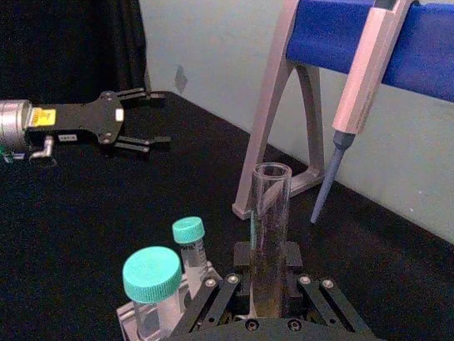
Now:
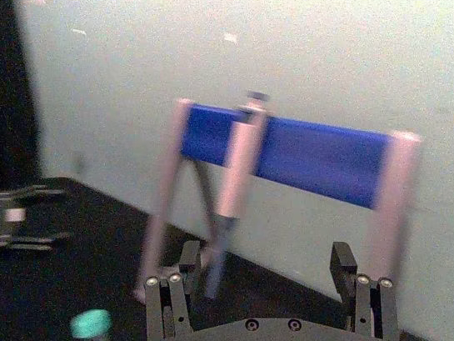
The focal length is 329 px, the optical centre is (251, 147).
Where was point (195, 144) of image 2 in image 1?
[305, 45]
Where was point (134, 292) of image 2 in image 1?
[233, 206]
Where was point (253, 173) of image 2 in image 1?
[381, 79]
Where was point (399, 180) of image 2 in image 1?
out of view
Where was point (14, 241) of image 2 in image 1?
[116, 139]
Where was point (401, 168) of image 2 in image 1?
out of view
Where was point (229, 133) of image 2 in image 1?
[351, 29]
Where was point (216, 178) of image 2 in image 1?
[322, 95]
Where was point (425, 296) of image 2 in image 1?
out of view
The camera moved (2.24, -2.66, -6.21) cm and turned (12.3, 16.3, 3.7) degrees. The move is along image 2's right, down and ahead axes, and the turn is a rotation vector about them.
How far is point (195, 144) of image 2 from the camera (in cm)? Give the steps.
Same point in image 1: (305, 45)
Lens distortion: small
Corrected for the turn = (305, 45) rotated by (-12.3, -16.3, -3.7) degrees = (206, 119)
Parallax in y = 119 - 144 = -25 px
Pixels from centre = 119 - 147 = -28 px
Depth = (focal length * move down - pixels from centre * move ahead) / parallax = (329 * (-2.66) - (-28) * (-6.21)) / (-25) = (-875.14 - 173.88) / (-25) = -1049.02 / (-25) = 42.0 cm
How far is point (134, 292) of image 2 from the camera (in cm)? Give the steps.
Same point in image 1: (233, 206)
Lens distortion: small
Corrected for the turn = (233, 206) rotated by (-12.3, -16.3, -3.7) degrees = (137, 294)
Parallax in x = 137 - 134 = 3 px, too small to triangulate
Estimated depth ≈ 46.5 cm
